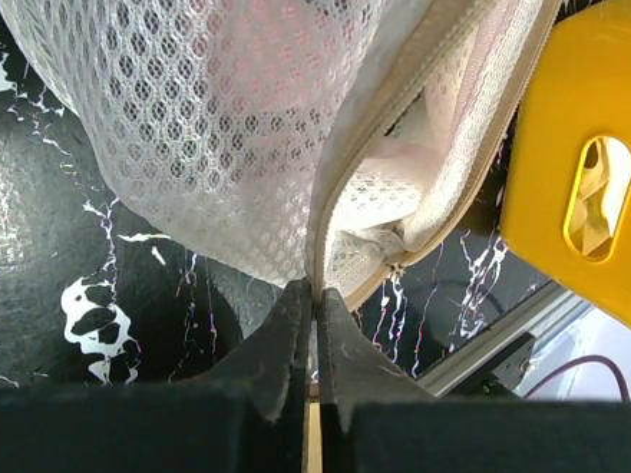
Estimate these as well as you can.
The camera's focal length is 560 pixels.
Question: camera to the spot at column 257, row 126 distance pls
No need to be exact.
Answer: 12 centimetres.

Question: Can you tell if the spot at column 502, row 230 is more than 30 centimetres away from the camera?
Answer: yep

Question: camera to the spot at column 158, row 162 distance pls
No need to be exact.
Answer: Roughly 13 centimetres.

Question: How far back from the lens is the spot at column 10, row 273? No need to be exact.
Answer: It's roughly 19 centimetres from the lens.

